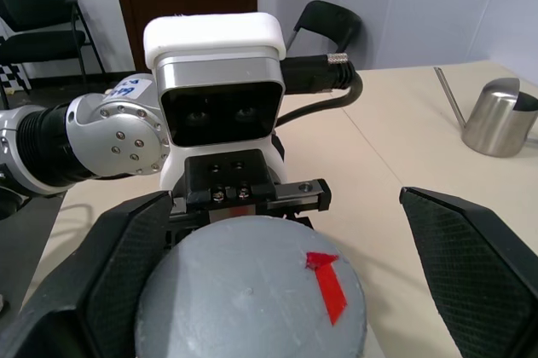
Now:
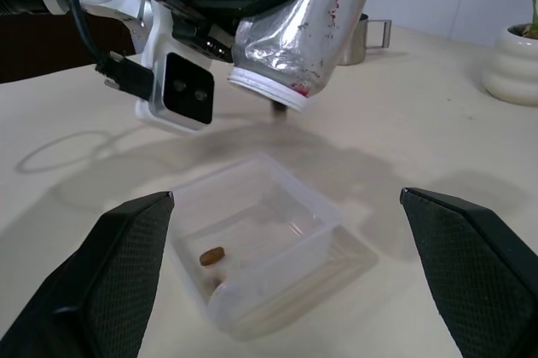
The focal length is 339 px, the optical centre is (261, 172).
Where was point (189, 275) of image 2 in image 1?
out of view
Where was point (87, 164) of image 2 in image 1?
hidden
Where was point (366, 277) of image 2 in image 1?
out of view
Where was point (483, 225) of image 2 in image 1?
on the gripper
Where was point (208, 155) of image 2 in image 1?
hidden
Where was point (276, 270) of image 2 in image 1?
out of view
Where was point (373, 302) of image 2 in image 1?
out of view
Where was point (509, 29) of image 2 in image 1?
out of view
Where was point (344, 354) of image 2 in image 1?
out of view
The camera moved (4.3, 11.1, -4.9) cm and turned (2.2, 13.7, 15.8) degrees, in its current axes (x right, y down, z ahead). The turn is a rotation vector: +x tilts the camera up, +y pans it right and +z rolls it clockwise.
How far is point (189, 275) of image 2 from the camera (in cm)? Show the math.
Same point in image 1: out of view, so can't triangulate
Depth ≈ 24.4 cm
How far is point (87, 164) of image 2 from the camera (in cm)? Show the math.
Same point in image 1: hidden, so can't triangulate
Depth ≈ 38.6 cm
